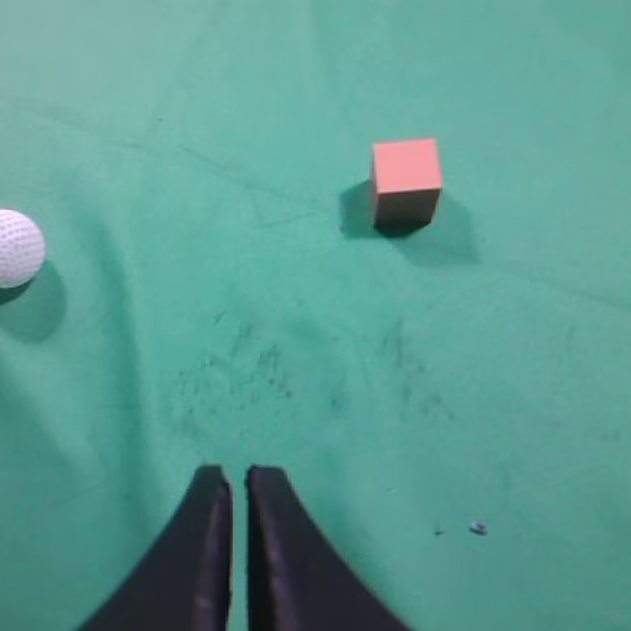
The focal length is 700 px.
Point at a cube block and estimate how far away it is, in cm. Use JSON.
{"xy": [404, 166], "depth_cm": 35.5}
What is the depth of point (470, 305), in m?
0.352
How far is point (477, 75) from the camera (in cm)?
41.1
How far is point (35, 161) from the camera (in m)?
0.419
